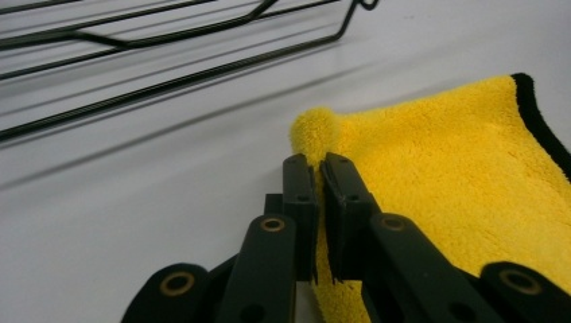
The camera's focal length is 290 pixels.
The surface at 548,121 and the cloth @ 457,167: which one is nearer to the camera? the cloth @ 457,167
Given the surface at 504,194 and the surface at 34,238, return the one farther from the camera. the surface at 504,194
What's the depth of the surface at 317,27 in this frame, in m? about 0.194 m
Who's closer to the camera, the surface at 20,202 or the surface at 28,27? the surface at 20,202
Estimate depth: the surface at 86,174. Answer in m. about 0.132 m
